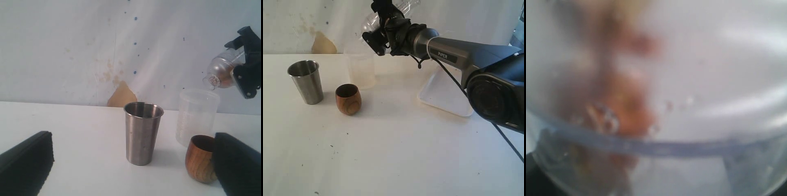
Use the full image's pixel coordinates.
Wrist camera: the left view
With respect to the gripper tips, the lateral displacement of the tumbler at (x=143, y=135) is 1.0 inches to the right.
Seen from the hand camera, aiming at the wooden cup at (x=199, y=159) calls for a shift down.
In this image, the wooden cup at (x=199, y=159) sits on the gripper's right.
